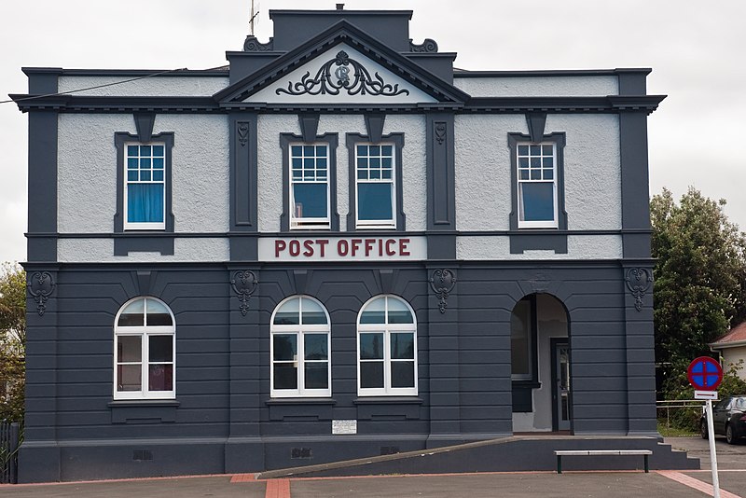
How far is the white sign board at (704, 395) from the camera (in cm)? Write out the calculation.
Endpoints: (693, 395), (717, 396)
True span: about 36.4 cm
Apparent span = sqrt((717 - 693)^2 + (396 - 395)^2) = 24 px
Focal length: about 1050 px
Distance = focal length * true span / apparent span = 1050 * 36.4 / 24 = 1592.5 cm
